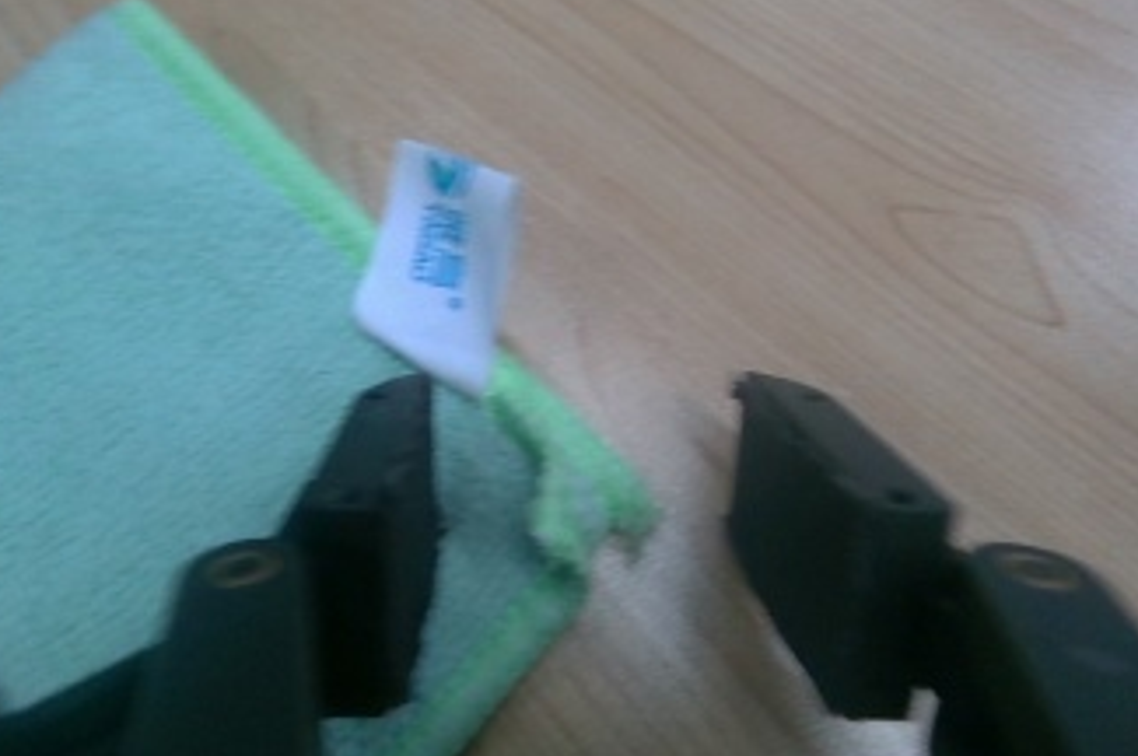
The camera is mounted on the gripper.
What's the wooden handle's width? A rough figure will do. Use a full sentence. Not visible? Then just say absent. absent
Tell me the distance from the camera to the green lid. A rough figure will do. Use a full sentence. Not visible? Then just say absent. absent
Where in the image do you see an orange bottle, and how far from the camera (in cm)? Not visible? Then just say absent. absent
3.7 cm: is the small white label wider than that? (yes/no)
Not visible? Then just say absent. no
